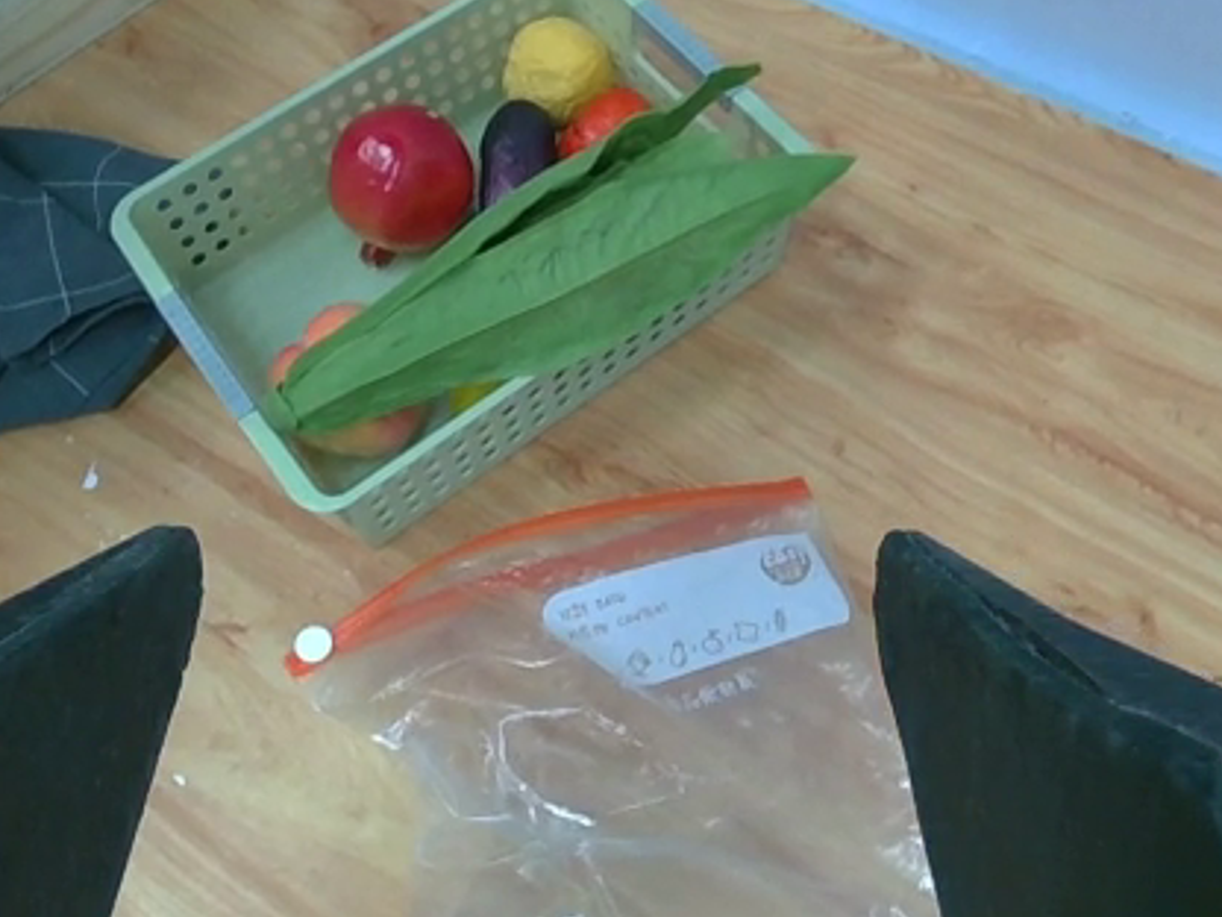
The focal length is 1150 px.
Sliding the leaf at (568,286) over to the white label would move it in the image in this vertical direction: down.
Toward the leaf, the bag at (633,703) must move in the image in this vertical direction: up.
